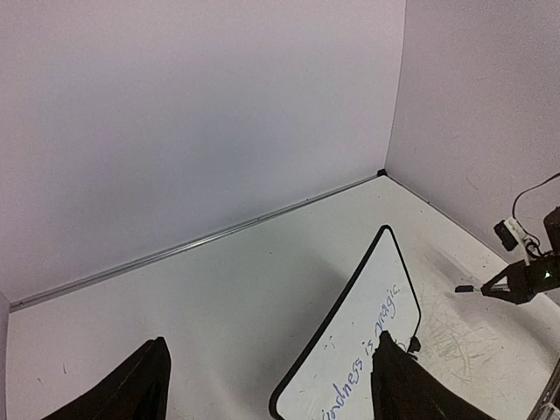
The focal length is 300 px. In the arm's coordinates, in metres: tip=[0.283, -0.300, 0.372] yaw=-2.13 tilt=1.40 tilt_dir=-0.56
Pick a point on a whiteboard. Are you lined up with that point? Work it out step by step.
Whiteboard: at (325, 387)
Going straight down, the gripper lands: below the image
Offset right in the image ~ 0.058 m
Offset up in the image ~ 0.061 m
Image right, in the arm's axes = (cos(yaw), sin(yaw)) = (cos(-2.13), sin(-2.13)) = (-0.531, -0.848)
Image up, in the arm's axes = (-sin(yaw), cos(yaw)) = (0.848, -0.531)
Move = offset right * image right + offset up * image up = 0.058 * (-0.531, -0.848) + 0.061 * (0.848, -0.531) = (0.021, -0.082) m
Goal = tip + move = (0.283, -0.300) + (0.021, -0.082) = (0.304, -0.382) m
Length of the move = sqrt(0.021**2 + (-0.082)**2) = 0.085 m
Lined up (within 0.02 m)? 0.085 >= 0.02, so no
